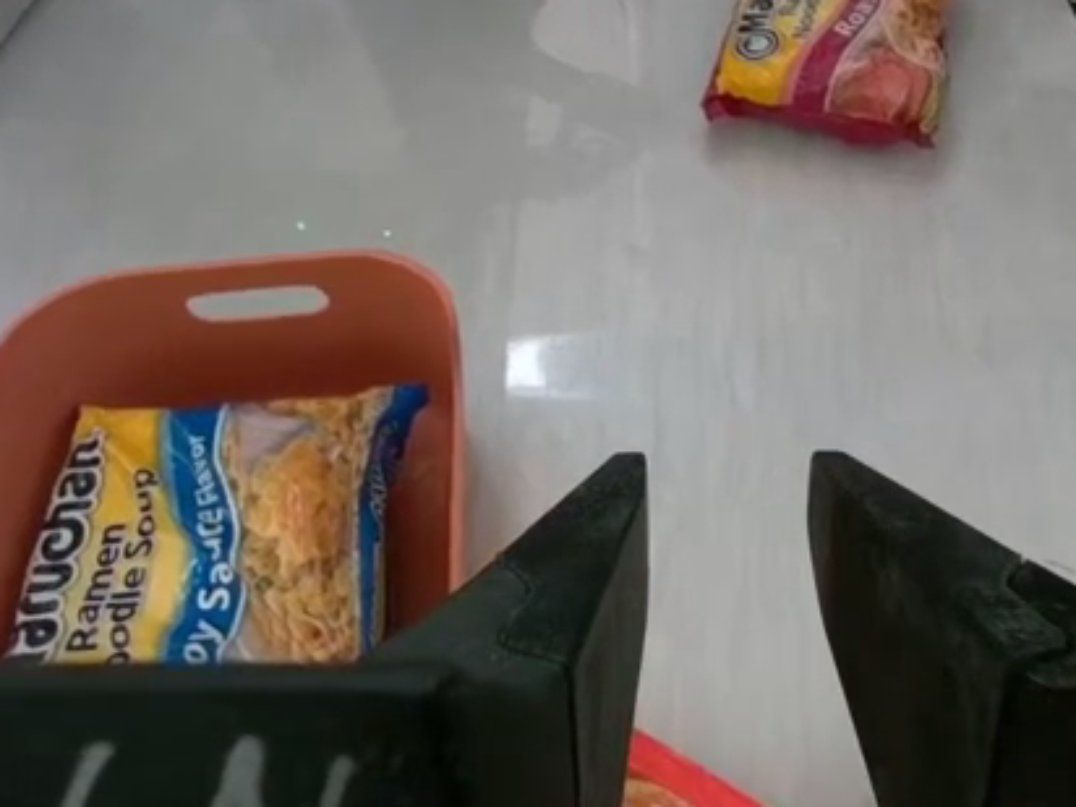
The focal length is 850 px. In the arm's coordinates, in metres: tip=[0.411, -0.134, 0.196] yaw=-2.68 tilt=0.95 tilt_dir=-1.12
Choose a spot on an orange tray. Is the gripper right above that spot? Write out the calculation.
Orange tray: at (262, 335)
Where the gripper would land: (683, 754)
Error right in the image ≈ -0.146 m
Error up in the image ≈ 0.125 m
Image right, in the arm's axes = (cos(yaw), sin(yaw)) = (cos(-2.68), sin(-2.68)) = (-0.895, -0.445)
Image up, in the arm's axes = (-sin(yaw), cos(yaw)) = (0.445, -0.895)
Move = error right × image right + error up × image up = -0.146 × (-0.895, -0.445) + 0.125 × (0.445, -0.895) = (0.186, -0.047) m
New position = tip + move = (0.411, -0.134) + (0.186, -0.047) = (0.597, -0.181) m
Length of the move = √(0.186² + (-0.047)²) = 0.192 m
Lined up (within 0.02 m)? 0.192 ≥ 0.02, so no
